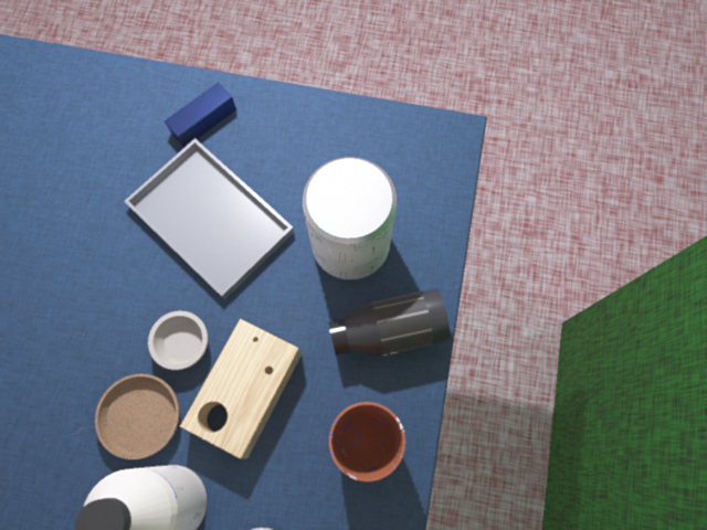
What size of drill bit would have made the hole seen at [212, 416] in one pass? 25 millimetres
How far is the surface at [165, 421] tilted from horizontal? 0 deg
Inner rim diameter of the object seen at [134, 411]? 67 millimetres
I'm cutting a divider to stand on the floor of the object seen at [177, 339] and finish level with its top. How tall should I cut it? 16 millimetres
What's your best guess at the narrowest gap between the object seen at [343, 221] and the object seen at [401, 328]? 29 millimetres
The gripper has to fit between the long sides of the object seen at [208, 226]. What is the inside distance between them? 86 millimetres
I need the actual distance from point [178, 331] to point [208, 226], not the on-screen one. 104 millimetres
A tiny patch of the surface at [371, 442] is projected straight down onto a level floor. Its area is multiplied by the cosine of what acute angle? 0 deg
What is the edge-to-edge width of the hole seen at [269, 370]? 7 millimetres
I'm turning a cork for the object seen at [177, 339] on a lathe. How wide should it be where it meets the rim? 43 millimetres
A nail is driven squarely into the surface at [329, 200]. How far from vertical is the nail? 0 deg
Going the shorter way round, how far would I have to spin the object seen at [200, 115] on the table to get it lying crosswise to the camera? 41 deg
